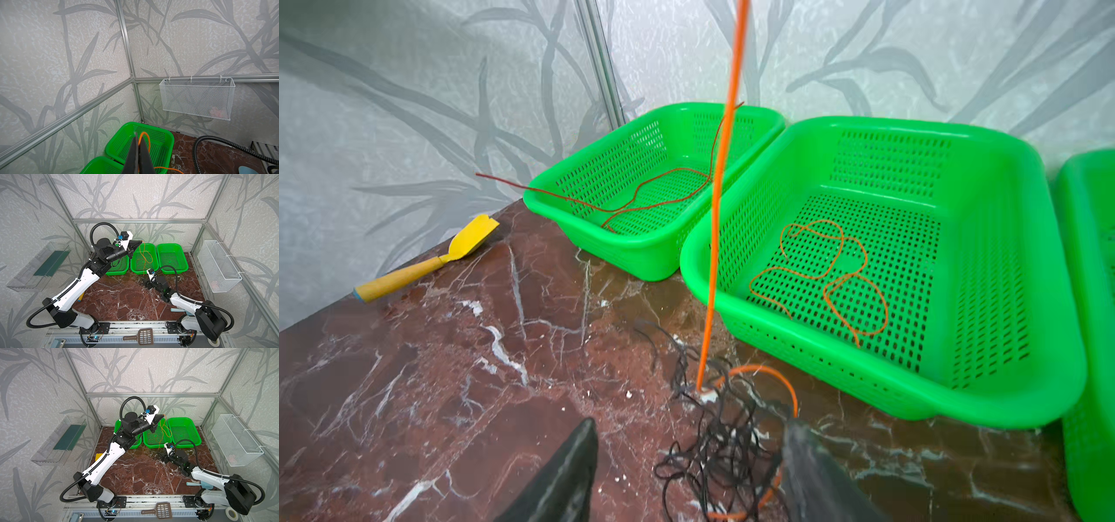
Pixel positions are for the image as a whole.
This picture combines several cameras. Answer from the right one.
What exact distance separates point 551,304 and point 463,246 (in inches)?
8.92

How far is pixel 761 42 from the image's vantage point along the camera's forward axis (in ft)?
1.53

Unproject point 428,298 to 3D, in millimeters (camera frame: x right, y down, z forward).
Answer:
(-378, 48, 431)

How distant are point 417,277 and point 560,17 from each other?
1.790 ft

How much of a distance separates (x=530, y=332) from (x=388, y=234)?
15.79 inches

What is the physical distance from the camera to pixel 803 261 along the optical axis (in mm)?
371

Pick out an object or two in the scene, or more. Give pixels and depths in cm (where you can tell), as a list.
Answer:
- thin orange coil (815,276): 34.9 cm
- orange cable (716,204)
- black cable (722,456)
- red-brown cable (687,170)

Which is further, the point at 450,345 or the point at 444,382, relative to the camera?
the point at 450,345

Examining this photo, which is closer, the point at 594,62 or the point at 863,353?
the point at 863,353

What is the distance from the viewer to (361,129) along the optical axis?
461mm

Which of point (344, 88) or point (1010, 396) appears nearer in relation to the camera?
point (1010, 396)

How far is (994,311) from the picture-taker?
0.753 ft

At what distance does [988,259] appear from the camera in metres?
0.27

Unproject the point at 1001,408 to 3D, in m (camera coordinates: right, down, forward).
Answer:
(0.165, 0.071, 0.153)

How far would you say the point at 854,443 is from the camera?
235 mm

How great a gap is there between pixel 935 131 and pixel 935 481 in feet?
1.22

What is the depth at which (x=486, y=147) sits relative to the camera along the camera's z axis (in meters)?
0.59

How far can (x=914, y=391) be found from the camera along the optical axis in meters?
0.16
